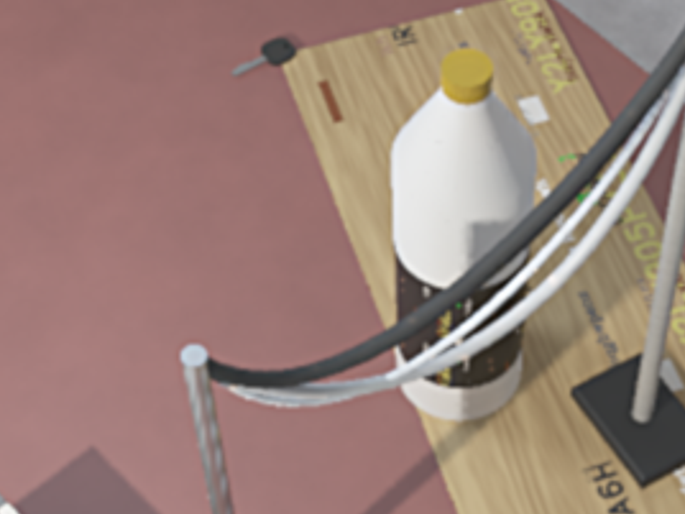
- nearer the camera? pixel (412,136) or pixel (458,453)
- pixel (412,136)
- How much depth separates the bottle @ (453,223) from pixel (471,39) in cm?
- 39.4 cm
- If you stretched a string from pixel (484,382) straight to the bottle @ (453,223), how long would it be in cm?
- 17.9 cm
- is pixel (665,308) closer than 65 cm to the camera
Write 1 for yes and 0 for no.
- 0
